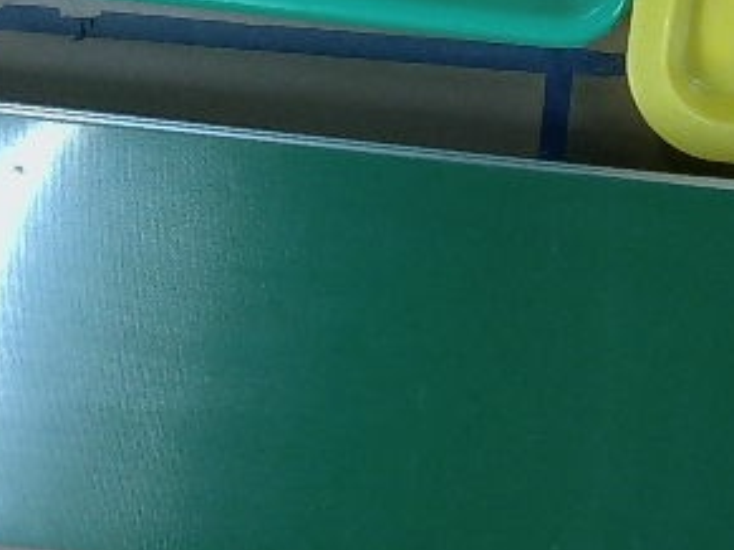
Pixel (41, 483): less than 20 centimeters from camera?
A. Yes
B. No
B. No
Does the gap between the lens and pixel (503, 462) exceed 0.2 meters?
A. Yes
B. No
A. Yes
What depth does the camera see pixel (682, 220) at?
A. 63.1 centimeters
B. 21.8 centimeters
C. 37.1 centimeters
C. 37.1 centimeters
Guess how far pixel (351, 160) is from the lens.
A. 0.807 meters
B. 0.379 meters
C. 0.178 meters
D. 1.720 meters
B. 0.379 meters
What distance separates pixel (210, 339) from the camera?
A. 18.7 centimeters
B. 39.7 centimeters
B. 39.7 centimeters
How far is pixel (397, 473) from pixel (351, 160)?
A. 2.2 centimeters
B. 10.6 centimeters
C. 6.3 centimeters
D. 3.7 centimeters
B. 10.6 centimeters
